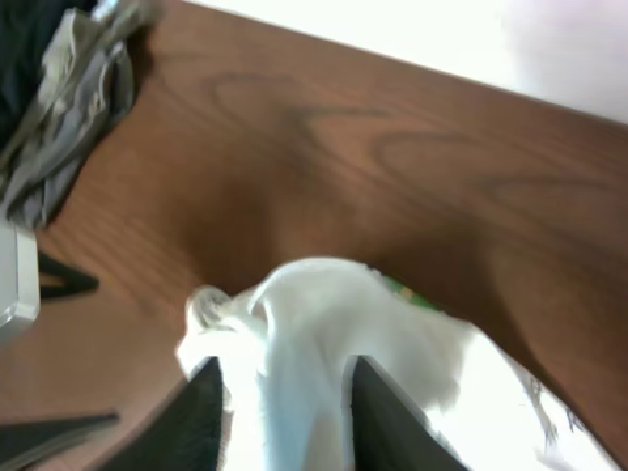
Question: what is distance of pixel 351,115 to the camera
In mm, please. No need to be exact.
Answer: I'd say 439 millimeters.

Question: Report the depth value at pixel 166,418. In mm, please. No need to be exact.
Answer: It's about 65 millimeters away.

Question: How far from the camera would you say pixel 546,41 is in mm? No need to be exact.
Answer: 360 millimeters or so.

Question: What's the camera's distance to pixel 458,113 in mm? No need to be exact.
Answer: Maybe 425 millimeters.

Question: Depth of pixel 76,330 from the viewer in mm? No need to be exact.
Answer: About 395 millimeters from the camera.

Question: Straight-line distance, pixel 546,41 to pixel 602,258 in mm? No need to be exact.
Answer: Best guess: 186 millimeters.

